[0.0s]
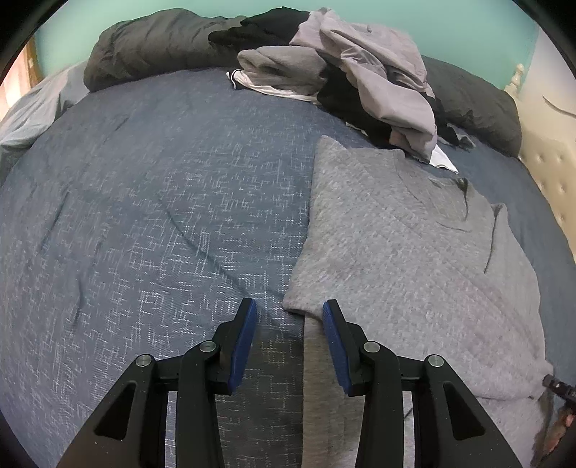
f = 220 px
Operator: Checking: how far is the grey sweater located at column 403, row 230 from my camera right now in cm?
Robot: The depth is 21.1 cm.
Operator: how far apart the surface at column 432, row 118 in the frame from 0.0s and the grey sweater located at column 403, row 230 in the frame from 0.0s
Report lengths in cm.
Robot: About 23.6 cm apart.
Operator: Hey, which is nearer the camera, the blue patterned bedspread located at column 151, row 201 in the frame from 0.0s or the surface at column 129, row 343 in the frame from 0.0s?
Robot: That would be the surface at column 129, row 343 in the frame from 0.0s.
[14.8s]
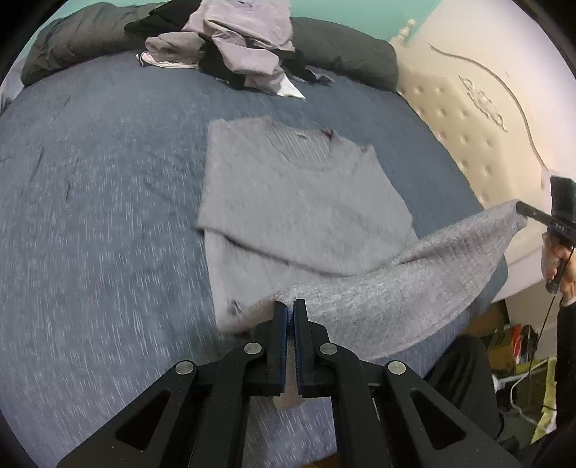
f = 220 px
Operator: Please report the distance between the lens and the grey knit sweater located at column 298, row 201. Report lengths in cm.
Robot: I'd say 34.5 cm.
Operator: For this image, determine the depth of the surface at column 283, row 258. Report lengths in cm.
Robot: Maybe 29.2 cm.
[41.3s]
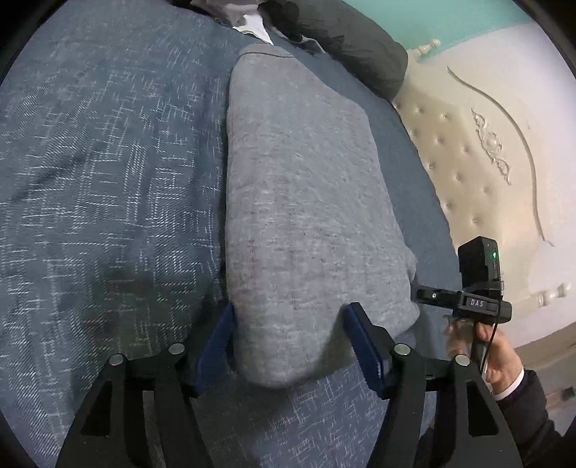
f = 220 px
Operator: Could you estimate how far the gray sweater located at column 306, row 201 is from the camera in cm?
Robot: About 12.4 cm.
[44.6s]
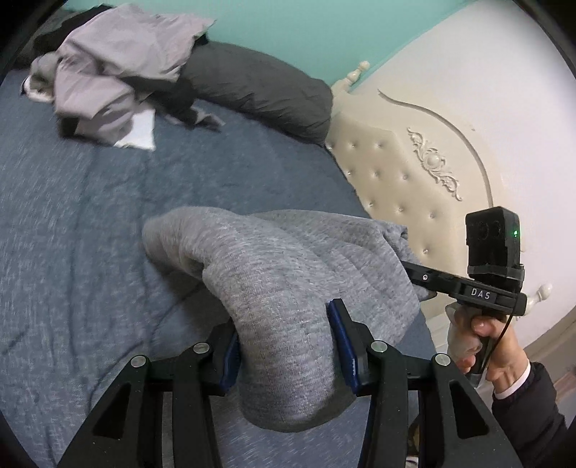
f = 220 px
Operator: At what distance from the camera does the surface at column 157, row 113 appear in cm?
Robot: The surface at column 157, row 113 sits about 41.5 cm away.
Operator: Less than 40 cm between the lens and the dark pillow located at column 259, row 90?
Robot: No.
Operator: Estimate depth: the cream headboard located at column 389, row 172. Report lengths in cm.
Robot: About 82.1 cm from the camera.
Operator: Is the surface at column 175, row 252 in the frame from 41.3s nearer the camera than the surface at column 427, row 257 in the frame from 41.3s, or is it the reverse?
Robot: the surface at column 175, row 252 in the frame from 41.3s
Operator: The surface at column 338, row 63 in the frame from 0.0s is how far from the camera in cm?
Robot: 29.1 cm from the camera.
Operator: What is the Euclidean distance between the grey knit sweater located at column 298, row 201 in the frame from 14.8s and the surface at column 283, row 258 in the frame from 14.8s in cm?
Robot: Around 10.3 cm, point to point.
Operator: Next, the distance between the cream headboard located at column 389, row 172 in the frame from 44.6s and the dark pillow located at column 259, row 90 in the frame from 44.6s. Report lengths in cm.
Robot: Roughly 60.6 cm in a straight line.
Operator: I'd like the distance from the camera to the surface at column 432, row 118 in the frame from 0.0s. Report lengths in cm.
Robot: Approximately 27.0 cm.
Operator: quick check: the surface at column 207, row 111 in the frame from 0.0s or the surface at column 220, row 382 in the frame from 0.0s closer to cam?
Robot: The surface at column 220, row 382 in the frame from 0.0s sits closer.
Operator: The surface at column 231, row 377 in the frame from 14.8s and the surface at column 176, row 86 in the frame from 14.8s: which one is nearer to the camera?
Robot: I'd say the surface at column 231, row 377 in the frame from 14.8s.
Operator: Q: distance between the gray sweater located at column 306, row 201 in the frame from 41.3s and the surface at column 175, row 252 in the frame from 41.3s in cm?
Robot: Around 7.7 cm.
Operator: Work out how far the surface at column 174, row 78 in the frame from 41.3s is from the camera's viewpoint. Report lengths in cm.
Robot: Estimated at 12.3 cm.
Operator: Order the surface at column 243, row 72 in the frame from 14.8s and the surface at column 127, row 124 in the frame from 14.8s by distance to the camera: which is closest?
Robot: The surface at column 127, row 124 in the frame from 14.8s is nearer the lens.
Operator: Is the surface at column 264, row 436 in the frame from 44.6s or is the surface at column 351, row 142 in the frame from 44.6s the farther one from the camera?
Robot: the surface at column 351, row 142 in the frame from 44.6s
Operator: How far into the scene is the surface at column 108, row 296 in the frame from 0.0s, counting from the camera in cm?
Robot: 13.4 cm.
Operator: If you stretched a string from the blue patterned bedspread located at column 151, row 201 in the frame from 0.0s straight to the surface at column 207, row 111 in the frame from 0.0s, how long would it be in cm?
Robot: My estimate is 21.9 cm.
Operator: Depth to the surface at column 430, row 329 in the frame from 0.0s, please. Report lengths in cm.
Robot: Approximately 15.7 cm.
